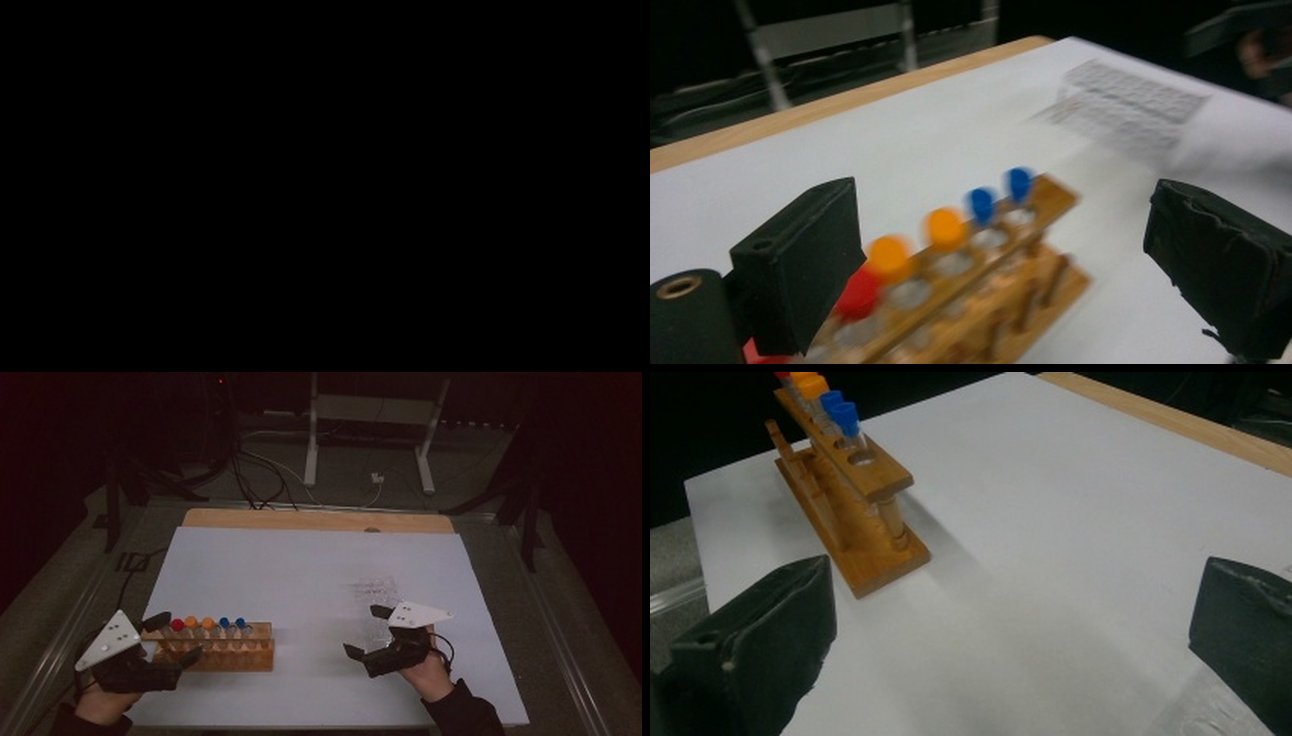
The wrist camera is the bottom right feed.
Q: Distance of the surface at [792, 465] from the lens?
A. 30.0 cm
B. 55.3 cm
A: A. 30.0 cm
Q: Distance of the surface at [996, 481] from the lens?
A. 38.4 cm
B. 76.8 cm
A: A. 38.4 cm
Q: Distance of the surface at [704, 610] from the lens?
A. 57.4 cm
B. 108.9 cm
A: B. 108.9 cm
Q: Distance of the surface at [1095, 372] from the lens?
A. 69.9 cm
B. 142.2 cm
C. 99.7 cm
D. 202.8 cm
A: B. 142.2 cm
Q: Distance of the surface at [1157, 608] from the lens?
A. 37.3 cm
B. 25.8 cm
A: B. 25.8 cm
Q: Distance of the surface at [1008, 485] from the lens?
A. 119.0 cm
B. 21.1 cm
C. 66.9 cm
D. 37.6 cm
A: D. 37.6 cm
